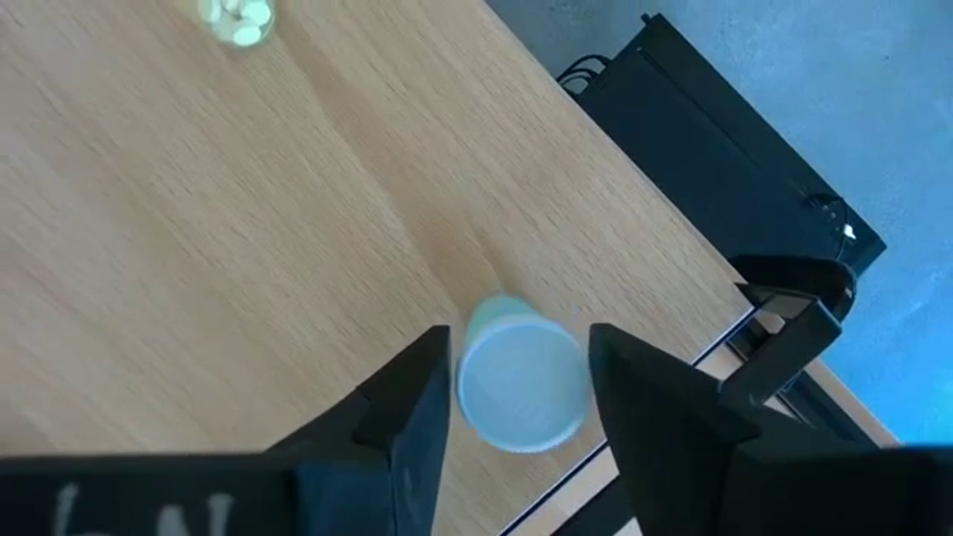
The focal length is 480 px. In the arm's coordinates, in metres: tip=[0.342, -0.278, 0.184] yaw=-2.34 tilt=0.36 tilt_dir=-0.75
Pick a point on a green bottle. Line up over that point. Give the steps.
Green bottle: at (517, 386)
Going straight down, the gripper lands at: (520, 344)
Error right in the picture ≈ -0.001 m
Error up in the picture ≈ -0.008 m
Picture right, in the arm's axes = (cos(yaw), sin(yaw)) = (cos(-2.34), sin(-2.34)) = (-0.696, -0.718)
Picture up, in the arm's axes = (-sin(yaw), cos(yaw)) = (0.718, -0.696)
Move = error right × picture right + error up × picture up = -0.001 × (-0.696, -0.718) + (-0.008) × (0.718, -0.696) = (-0.005, 0.006) m
Target = tip + move = (0.342, -0.278) + (-0.005, 0.006) = (0.337, -0.272) m
Length of the move = √((-0.005)² + 0.006²) = 0.008 m
Already lined up (within 0.02 m)? 0.008 < 0.02, so yes
